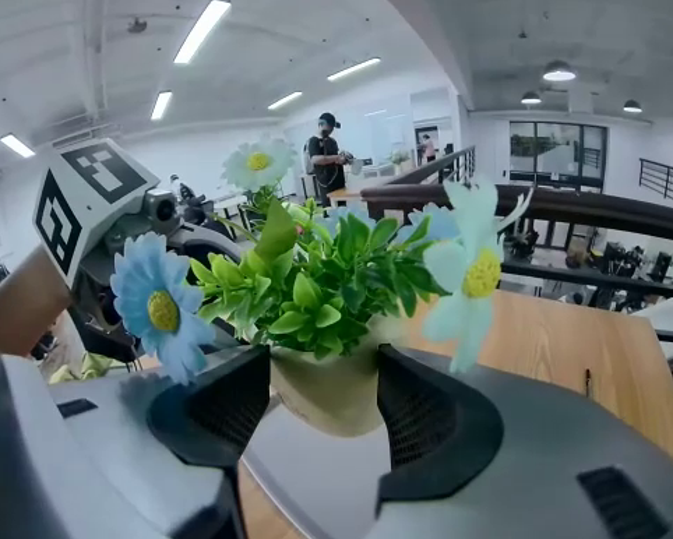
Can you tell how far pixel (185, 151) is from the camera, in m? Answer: Looks like 4.179 m.
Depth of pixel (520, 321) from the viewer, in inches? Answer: 16.4 in.
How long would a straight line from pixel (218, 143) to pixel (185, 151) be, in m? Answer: My estimate is 0.978 m.
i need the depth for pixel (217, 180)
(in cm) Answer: 505.4 cm from the camera.
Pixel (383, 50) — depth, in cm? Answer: Roughly 316.9 cm.
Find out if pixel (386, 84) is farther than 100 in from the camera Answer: yes
